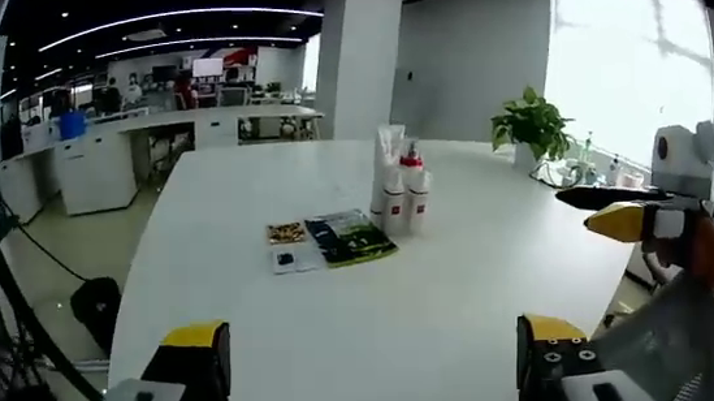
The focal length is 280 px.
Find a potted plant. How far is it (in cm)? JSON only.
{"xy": [532, 123], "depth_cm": 99.3}
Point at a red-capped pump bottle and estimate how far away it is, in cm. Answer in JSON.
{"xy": [411, 172], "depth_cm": 46.3}
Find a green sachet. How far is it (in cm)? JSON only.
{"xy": [351, 237], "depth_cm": 45.4}
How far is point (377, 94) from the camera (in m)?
2.907
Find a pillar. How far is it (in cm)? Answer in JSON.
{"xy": [359, 50], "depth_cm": 259.2}
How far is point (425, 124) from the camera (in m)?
3.410
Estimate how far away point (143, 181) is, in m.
2.239
